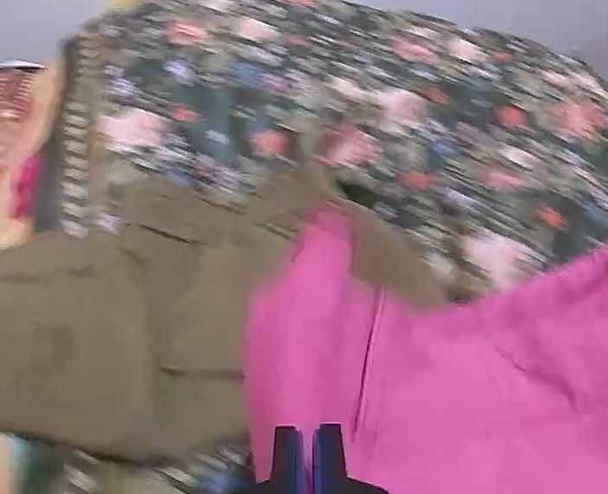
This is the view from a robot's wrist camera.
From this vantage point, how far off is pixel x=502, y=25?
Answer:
150.2 centimetres.
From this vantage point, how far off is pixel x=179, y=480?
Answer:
27.7 centimetres.
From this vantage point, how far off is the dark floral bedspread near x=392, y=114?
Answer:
50.5 centimetres.
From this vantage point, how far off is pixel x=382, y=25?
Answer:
63.8 centimetres.
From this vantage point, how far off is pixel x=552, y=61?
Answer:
57.6 centimetres.
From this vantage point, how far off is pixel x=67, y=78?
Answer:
52.0 centimetres.
